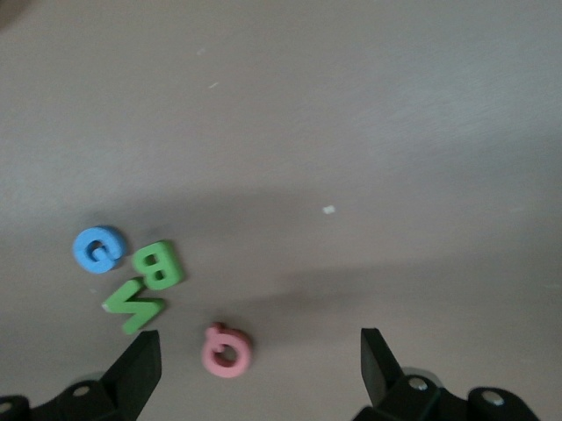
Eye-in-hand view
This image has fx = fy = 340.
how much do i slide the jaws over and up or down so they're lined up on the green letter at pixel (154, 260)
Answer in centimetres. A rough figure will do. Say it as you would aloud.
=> Left by eight centimetres; up by two centimetres
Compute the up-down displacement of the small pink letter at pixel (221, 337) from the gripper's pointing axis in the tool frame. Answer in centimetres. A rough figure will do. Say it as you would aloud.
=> Down by three centimetres
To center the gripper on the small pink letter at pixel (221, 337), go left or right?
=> Left
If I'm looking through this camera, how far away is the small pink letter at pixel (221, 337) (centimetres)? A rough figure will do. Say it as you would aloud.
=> Twenty-three centimetres
